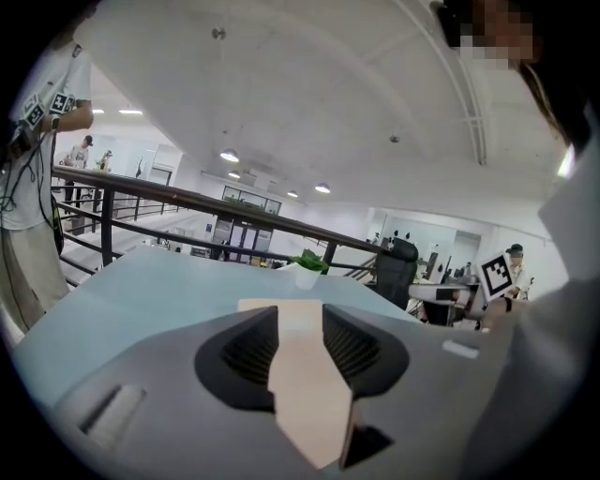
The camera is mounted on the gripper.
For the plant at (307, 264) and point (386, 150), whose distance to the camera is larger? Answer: point (386, 150)
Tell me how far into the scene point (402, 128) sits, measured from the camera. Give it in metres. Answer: 2.139 m
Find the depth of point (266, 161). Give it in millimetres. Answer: 4889 mm
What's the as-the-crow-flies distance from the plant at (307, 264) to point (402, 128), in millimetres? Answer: 3508 mm
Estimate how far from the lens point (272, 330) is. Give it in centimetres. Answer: 9.8 cm
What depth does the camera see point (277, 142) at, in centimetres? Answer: 371.9 cm
